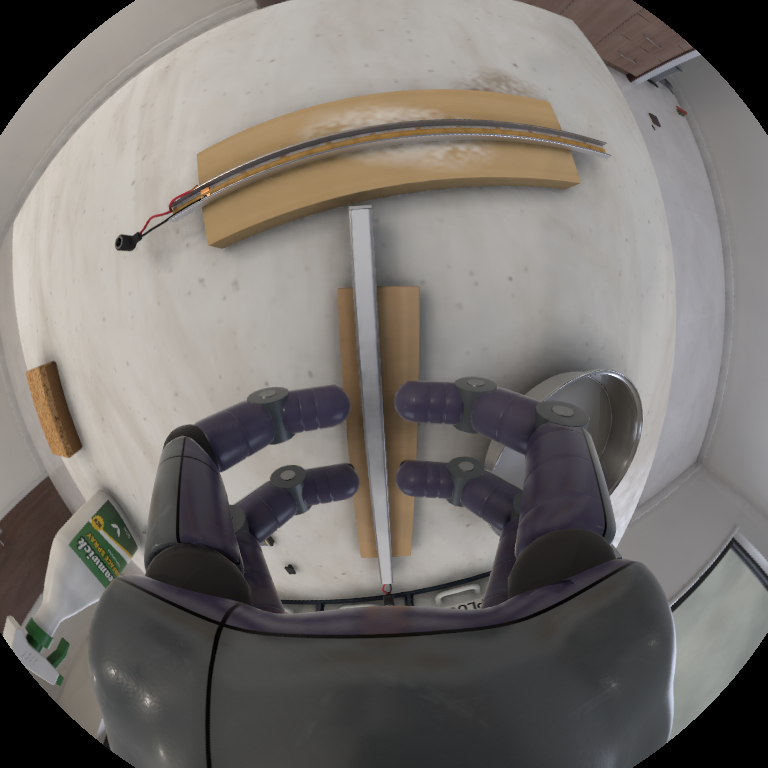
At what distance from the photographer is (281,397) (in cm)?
10.7

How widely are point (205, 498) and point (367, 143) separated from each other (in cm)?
16.4

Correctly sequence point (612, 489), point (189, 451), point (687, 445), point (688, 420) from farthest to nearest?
point (687, 445)
point (688, 420)
point (612, 489)
point (189, 451)

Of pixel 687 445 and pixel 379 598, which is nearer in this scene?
pixel 379 598

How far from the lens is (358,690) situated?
0.045ft

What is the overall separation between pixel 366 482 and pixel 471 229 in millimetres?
179

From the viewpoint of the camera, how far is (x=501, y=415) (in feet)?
0.314

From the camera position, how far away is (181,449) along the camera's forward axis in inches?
2.56

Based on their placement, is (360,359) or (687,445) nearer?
(360,359)

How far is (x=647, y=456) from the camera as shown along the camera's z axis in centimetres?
21.9

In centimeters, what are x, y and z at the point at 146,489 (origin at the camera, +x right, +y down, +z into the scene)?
(-25.0, 11.1, 19.9)

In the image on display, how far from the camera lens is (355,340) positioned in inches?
5.96

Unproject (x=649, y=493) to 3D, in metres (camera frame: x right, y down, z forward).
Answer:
(2.293, 0.946, 1.451)

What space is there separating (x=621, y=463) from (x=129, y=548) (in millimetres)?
555

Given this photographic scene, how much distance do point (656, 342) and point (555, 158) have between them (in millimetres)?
197

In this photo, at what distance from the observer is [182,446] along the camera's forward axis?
0.218ft

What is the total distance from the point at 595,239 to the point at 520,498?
0.629 feet

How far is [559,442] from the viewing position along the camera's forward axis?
0.065 meters

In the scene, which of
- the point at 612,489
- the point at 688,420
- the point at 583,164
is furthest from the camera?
the point at 688,420

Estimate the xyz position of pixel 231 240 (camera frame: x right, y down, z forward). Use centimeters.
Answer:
(-9.0, -8.5, 13.1)

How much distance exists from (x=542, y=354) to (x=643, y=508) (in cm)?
269.2

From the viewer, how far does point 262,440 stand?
0.324 feet
